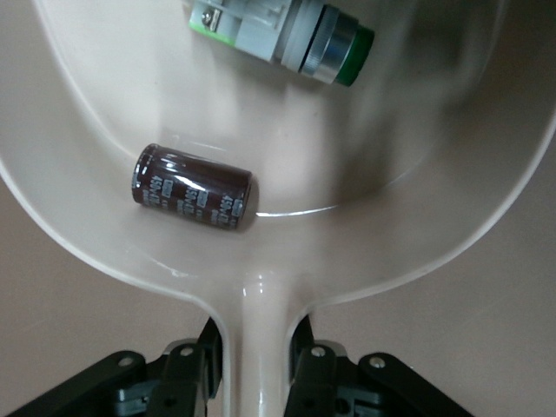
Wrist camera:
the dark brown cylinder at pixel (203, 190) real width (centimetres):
3.2
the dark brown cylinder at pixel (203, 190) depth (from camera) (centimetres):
18.2
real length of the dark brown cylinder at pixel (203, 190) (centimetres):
6.0
